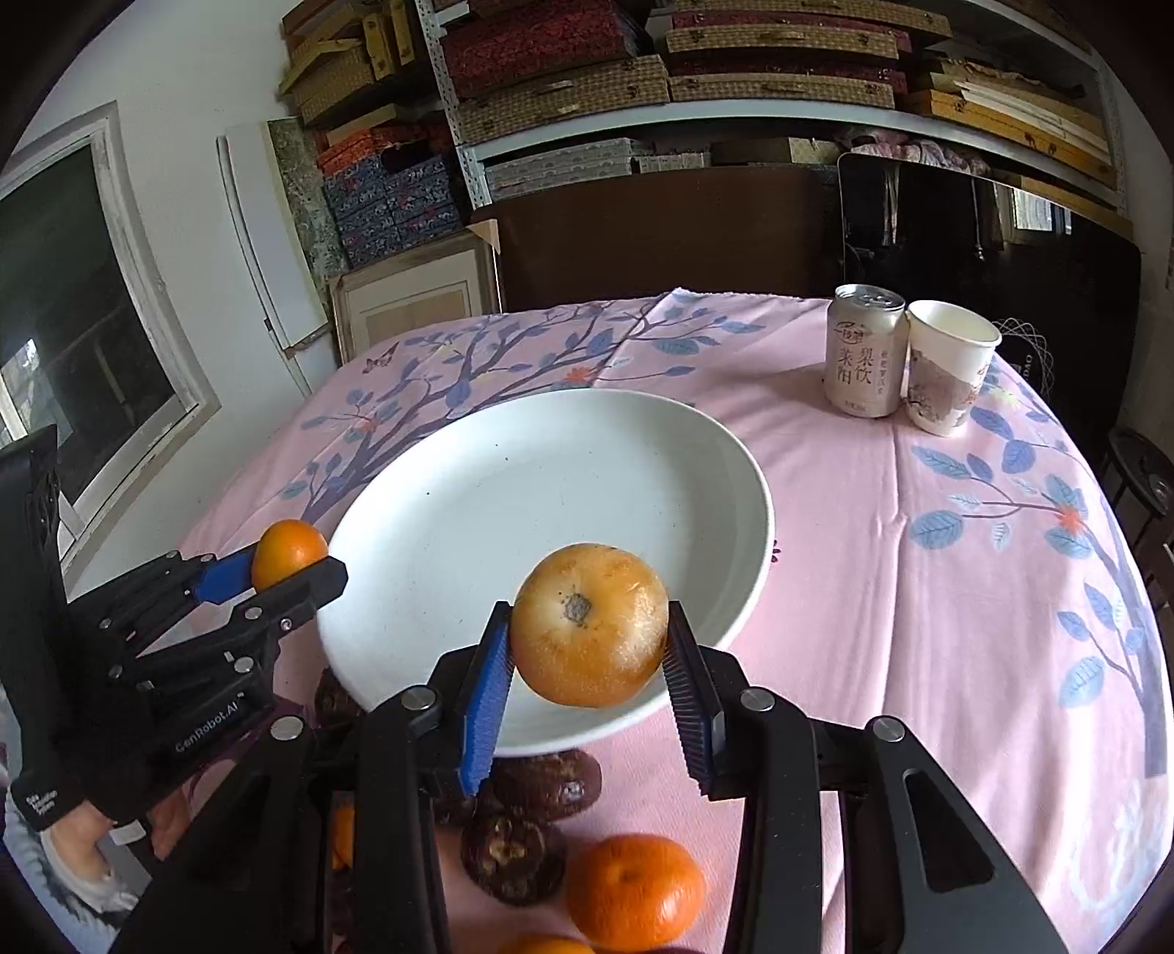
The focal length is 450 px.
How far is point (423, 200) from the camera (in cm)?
109.4
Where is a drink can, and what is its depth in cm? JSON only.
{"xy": [866, 316], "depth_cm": 24.7}
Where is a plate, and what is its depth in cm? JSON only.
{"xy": [442, 538], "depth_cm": 28.0}
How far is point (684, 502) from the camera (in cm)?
26.0
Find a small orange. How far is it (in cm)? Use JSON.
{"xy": [291, 544], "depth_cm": 15.7}
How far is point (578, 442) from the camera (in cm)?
32.1
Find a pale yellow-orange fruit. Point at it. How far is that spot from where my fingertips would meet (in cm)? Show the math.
Where the fingertips would meet: at (594, 625), depth ≈ 12.9 cm
Pale yellow-orange fruit: at (588, 624), depth ≈ 10.1 cm
Ahead = object depth − fingertip depth = 10.1 − 12.9 = -2.8 cm
Right of the fingertips ≈ -0.1 cm
Down from the fingertips ≈ -0.8 cm
Distance = √(ahead² + right² + down²) = √((-2.8)² + (-0.1)² + (-0.8)²) = 2.9 cm
